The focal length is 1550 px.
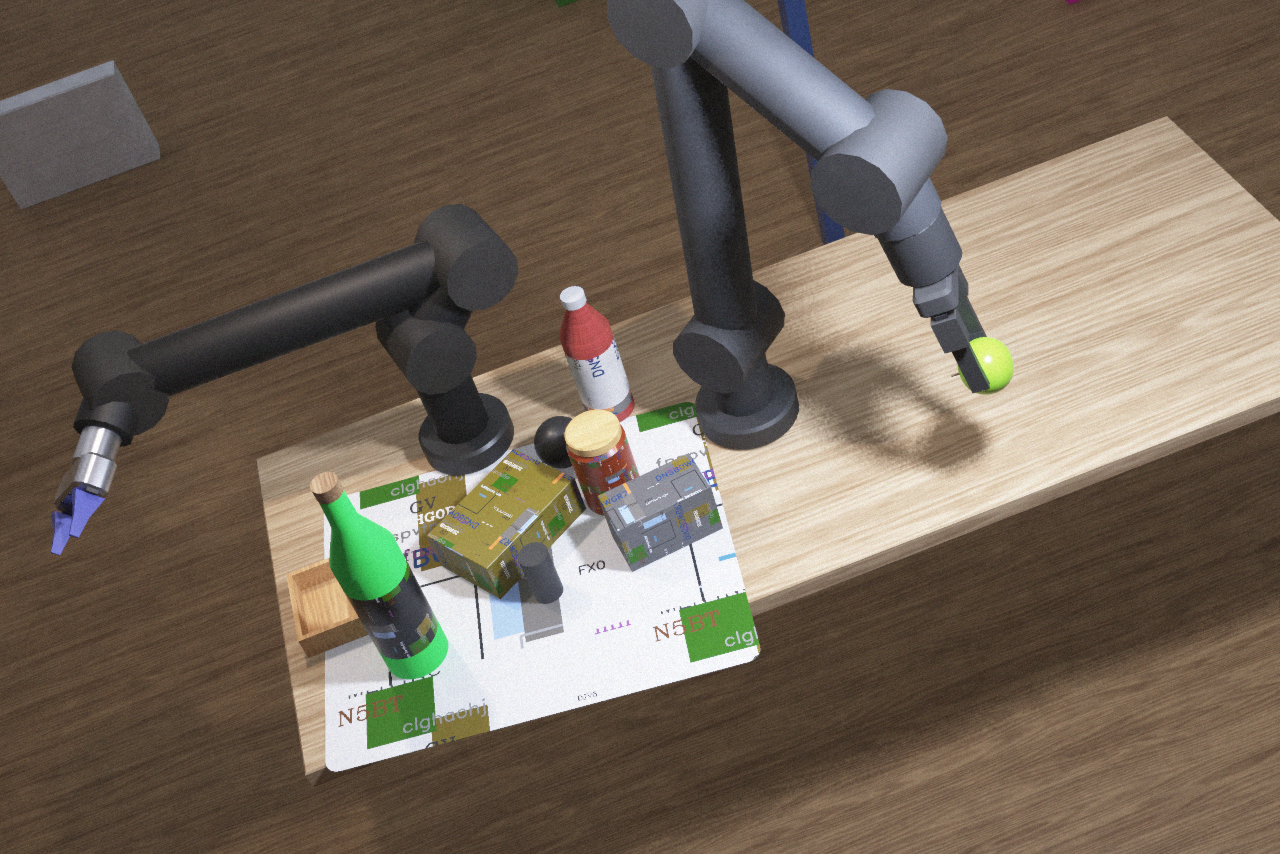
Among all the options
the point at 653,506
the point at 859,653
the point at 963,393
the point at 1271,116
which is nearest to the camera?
the point at 653,506

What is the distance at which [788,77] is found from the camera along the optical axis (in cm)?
148.5

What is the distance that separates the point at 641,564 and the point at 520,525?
15.1 cm

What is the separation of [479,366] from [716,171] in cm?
166.6

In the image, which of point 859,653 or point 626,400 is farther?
point 859,653

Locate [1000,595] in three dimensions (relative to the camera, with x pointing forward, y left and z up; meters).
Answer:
(2.553, -0.592, -0.277)

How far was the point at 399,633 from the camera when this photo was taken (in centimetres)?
173.5

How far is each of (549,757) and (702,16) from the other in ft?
4.649

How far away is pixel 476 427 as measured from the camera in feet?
6.544

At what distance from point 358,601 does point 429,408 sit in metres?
0.346

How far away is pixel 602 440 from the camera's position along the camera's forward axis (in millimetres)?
1819

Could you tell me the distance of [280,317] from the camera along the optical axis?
1869 mm

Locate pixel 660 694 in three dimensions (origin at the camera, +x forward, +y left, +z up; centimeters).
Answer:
(257.0, -3.4, -44.2)

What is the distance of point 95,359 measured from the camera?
6.215ft

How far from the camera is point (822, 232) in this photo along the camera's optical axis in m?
3.238

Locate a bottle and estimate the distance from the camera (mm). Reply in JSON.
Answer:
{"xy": [380, 585], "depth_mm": 1679}

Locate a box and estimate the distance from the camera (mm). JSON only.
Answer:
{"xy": [661, 512], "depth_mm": 1787}

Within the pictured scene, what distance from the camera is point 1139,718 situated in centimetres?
234.0

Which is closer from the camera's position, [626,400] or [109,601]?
[626,400]
